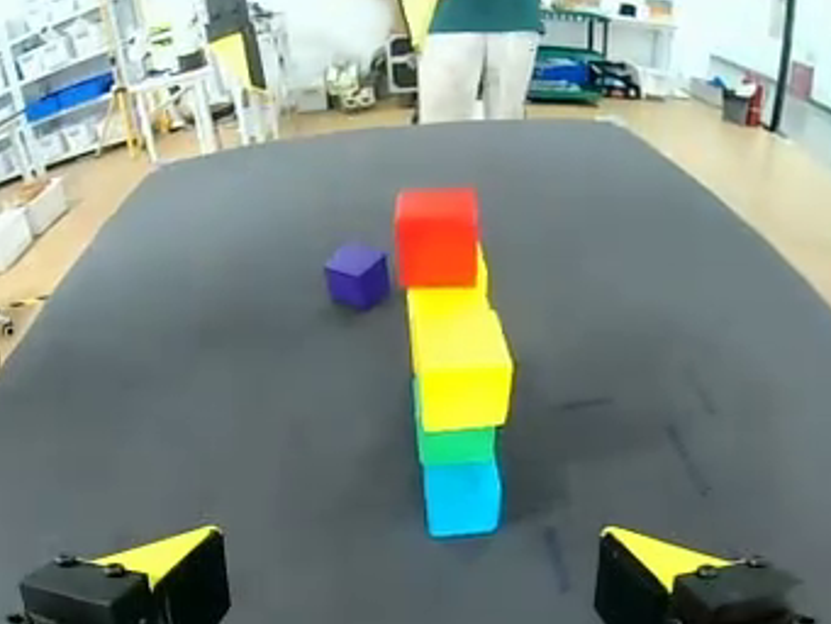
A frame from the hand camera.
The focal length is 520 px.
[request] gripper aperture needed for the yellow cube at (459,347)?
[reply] 1.2 inches
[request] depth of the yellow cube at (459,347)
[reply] 6.8 inches
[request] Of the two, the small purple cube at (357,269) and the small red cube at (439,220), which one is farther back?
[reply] The small purple cube
